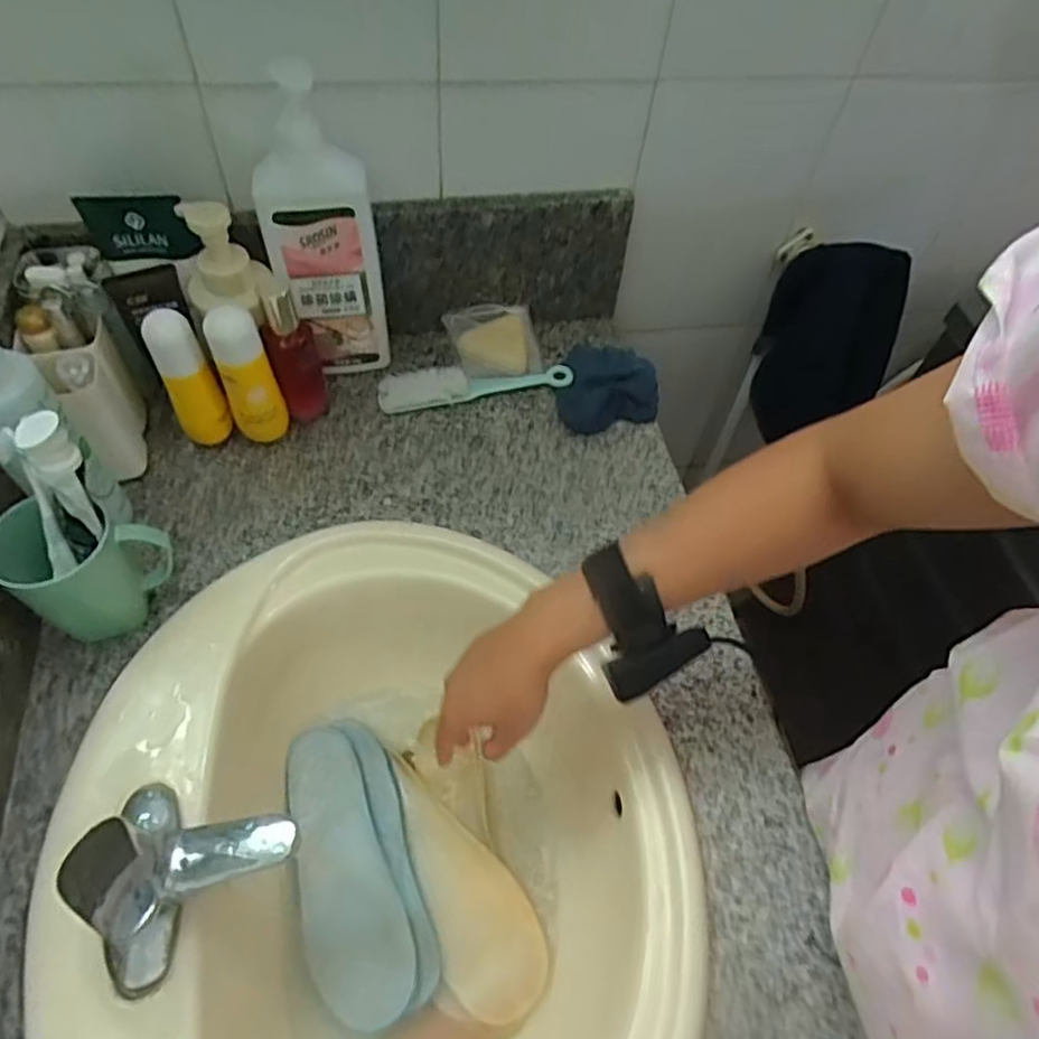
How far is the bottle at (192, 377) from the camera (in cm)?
66.3
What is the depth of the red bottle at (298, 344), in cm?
68.8
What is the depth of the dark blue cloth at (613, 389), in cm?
77.1
